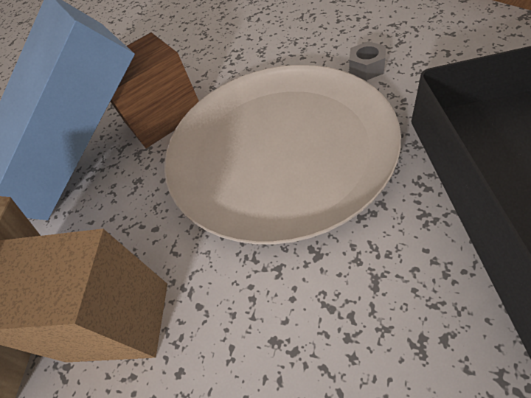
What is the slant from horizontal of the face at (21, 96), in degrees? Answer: 32
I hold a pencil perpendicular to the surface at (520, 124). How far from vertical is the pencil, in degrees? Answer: 0
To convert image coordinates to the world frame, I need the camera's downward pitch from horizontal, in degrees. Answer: 54
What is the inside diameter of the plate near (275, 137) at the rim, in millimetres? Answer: 190
